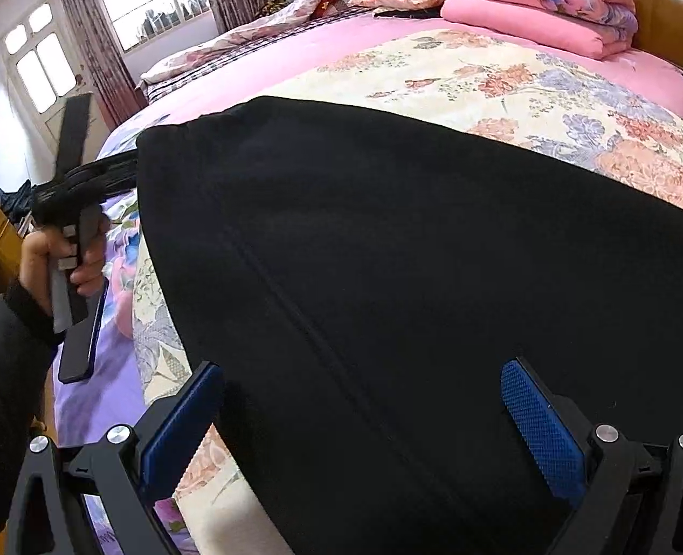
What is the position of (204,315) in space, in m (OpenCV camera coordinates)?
(-0.071, 0.020, 0.162)

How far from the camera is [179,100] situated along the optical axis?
1.049m

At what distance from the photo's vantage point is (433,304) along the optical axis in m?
0.140

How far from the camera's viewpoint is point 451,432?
106mm

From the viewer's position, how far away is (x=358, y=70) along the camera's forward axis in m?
0.411

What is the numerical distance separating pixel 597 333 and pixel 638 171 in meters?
0.175

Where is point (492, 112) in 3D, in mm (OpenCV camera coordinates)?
(139, -154, 261)

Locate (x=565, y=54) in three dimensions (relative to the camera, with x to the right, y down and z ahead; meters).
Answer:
(0.636, -0.645, 0.634)

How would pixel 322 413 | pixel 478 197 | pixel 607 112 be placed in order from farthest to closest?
1. pixel 607 112
2. pixel 478 197
3. pixel 322 413

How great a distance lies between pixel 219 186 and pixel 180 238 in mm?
53

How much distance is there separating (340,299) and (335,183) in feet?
0.293

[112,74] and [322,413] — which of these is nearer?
[322,413]

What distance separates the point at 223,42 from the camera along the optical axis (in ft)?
6.771

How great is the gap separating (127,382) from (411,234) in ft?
1.083

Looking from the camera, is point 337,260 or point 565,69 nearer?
point 337,260

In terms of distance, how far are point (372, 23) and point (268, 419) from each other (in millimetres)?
1574

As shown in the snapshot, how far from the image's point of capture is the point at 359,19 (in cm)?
131.5

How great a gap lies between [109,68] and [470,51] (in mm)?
3898

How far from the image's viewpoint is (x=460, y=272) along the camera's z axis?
0.147 metres

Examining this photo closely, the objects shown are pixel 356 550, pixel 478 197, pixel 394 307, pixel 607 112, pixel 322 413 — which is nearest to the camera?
pixel 356 550

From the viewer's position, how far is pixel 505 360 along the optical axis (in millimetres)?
117

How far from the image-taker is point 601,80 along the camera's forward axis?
0.283 m

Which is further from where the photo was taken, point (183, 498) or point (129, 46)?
point (129, 46)
